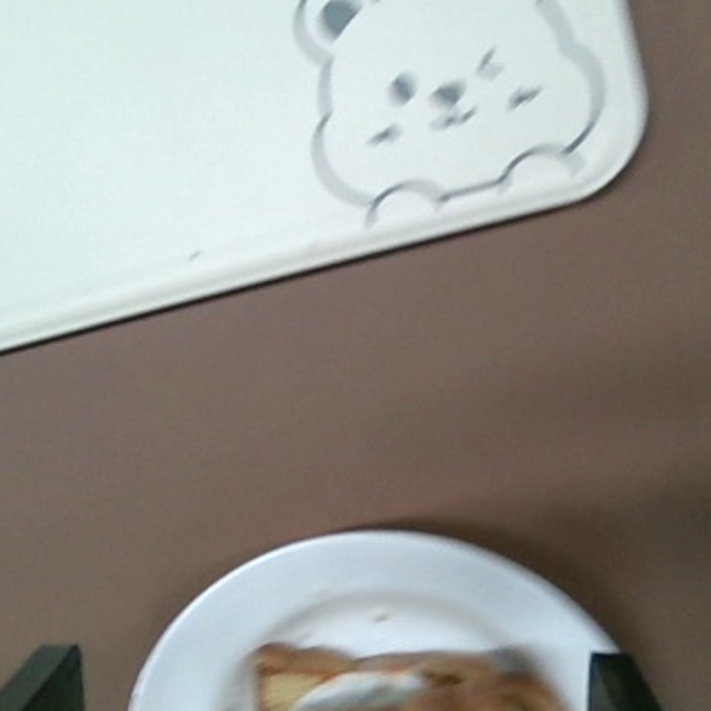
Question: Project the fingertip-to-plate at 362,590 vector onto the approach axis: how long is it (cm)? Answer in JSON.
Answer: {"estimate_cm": 18.8}

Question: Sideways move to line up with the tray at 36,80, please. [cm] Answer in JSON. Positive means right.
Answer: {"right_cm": -14.0}

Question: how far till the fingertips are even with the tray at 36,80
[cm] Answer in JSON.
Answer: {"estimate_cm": 21.4}

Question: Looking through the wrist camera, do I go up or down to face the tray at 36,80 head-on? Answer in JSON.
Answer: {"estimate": "up"}

